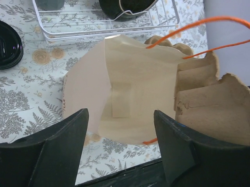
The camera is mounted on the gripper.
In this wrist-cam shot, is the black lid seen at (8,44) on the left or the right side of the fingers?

left

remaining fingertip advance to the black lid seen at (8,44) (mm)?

192

